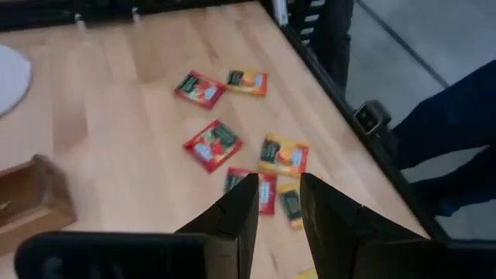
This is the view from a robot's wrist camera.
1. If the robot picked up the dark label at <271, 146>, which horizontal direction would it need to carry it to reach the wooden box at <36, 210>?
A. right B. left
B
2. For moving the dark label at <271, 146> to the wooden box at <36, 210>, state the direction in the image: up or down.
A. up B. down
B
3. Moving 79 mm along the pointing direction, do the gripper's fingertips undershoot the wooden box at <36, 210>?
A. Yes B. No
A
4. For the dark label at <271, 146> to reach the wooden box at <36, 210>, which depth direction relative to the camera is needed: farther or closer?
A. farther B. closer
B
